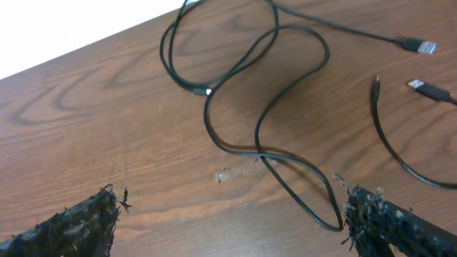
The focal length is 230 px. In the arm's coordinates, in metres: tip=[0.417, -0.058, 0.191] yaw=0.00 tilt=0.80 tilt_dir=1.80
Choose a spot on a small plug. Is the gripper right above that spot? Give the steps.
Small plug: at (429, 91)
Spot straight below the gripper: (265, 212)
Gap right in the picture ~ 0.196 m
Gap up in the picture ~ 0.132 m
Picture right, in the arm's axes = (cos(yaw), sin(yaw)) = (cos(0.00), sin(0.00)) = (1.000, 0.000)
Picture up, in the arm's axes = (-sin(yaw), cos(yaw)) = (0.000, 1.000)
Move = gap right * picture right + gap up * picture up = 0.196 * (1.000, 0.000) + 0.132 * (0.000, 1.000) = (0.196, 0.132) m
New position = tip + move = (0.417, -0.058) + (0.196, 0.132) = (0.613, 0.074) m
Distance to move = sqrt(0.196**2 + 0.132**2) = 0.236 m
Lined up (within 0.02 m)? 0.236 >= 0.02, so no
